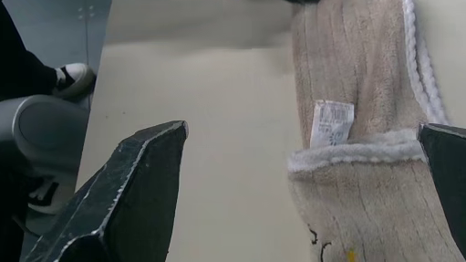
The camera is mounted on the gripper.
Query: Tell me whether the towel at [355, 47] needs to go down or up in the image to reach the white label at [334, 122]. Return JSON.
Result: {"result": "down"}
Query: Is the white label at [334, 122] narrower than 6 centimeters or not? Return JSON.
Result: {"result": true}
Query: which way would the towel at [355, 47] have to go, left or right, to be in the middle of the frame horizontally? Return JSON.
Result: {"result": "left"}
